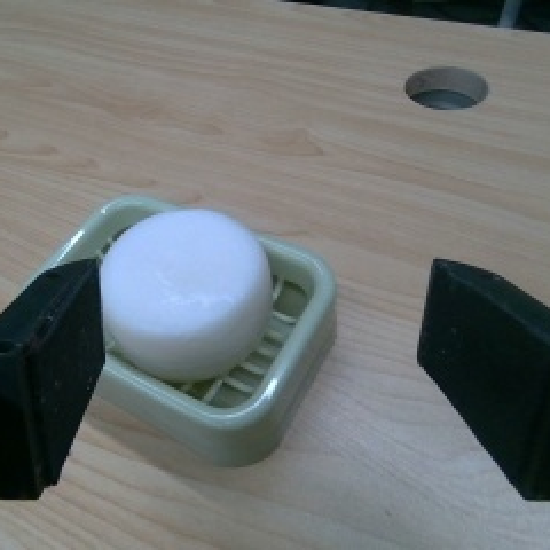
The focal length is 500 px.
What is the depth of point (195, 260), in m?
0.184
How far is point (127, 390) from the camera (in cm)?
18.3
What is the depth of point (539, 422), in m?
0.071
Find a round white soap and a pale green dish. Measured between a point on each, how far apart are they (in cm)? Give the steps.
Round white soap: pixel (186, 285), depth ≈ 17.7 cm
Pale green dish: pixel (228, 413), depth ≈ 16.6 cm
Gap across the image ≈ 4.5 cm
Depth gap = 17.7 - 16.6 = 1.1 cm
Distance = sqrt(gap across the image^2 + depth gap^2) = sqrt(4.5^2 + 1.1^2) = 4.6 cm
